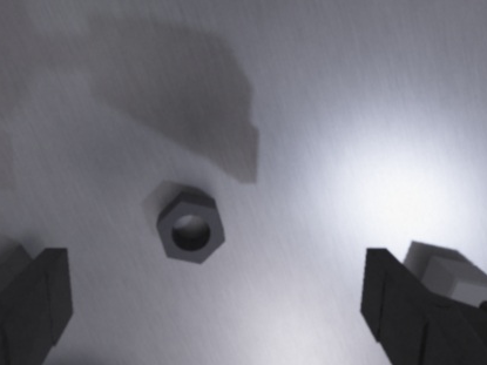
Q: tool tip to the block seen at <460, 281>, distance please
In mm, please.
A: about 115 mm
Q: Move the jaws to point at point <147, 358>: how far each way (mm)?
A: 35 mm to the left; 73 mm down
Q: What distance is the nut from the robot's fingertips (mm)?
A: about 57 mm
